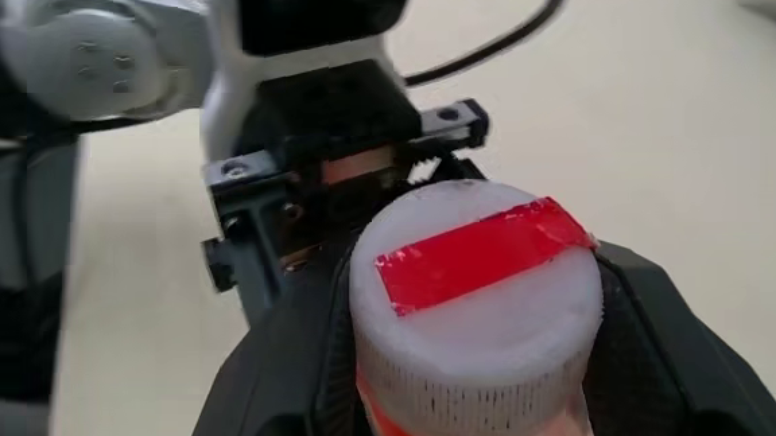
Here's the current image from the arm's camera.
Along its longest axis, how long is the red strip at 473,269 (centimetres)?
3.1 centimetres
